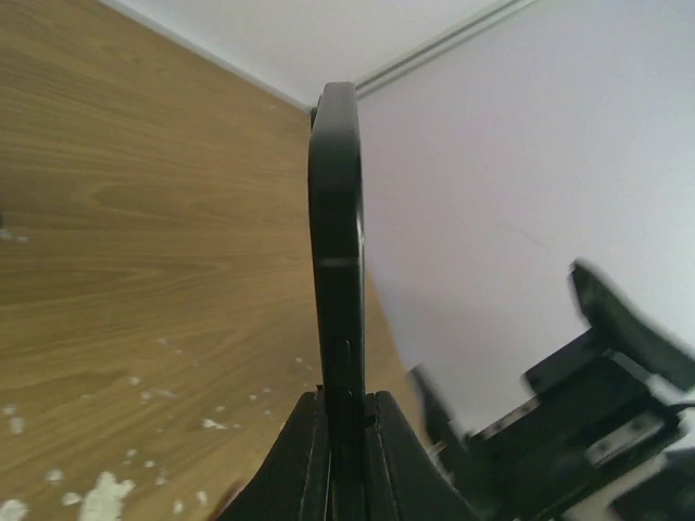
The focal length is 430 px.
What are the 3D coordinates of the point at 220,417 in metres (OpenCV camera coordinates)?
(-0.116, 0.142, 0.395)

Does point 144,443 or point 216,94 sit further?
point 216,94

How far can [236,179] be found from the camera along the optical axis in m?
0.549

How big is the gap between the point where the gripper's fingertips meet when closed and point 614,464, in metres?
0.194

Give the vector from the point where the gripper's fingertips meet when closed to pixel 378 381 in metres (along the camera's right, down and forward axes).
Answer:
(0.055, 0.165, 0.632)

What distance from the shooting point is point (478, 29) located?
786mm

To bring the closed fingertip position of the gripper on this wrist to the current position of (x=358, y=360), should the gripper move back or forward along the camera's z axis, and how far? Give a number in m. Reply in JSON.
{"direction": "back", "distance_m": 0.021}

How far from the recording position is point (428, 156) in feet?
2.783

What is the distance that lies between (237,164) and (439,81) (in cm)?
47.8

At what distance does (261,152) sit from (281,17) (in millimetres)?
191

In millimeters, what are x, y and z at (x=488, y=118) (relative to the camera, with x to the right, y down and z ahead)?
(269, -277, 803)

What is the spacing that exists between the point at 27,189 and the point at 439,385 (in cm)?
77.3

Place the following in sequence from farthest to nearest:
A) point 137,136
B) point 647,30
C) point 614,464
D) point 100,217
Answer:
point 647,30
point 137,136
point 100,217
point 614,464

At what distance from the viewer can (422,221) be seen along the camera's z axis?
0.859m

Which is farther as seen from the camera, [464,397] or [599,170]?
[464,397]

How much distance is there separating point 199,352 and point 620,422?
1.093 ft

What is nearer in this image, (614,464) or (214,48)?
(614,464)

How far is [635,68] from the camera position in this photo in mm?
710

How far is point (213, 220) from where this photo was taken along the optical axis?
482 millimetres

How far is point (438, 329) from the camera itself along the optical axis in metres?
0.864

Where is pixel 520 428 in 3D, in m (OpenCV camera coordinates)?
(0.102, 0.095, 0.247)

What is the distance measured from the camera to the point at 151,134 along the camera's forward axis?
0.439 m

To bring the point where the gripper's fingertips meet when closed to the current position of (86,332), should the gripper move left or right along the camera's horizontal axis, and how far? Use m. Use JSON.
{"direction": "left", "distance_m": 0.191}

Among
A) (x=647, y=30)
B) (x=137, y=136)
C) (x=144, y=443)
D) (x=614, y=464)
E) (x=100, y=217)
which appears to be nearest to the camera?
(x=614, y=464)

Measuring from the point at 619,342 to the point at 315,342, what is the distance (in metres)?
0.409

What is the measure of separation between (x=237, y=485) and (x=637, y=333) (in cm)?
34.4

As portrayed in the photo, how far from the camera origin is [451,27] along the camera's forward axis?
0.793 metres
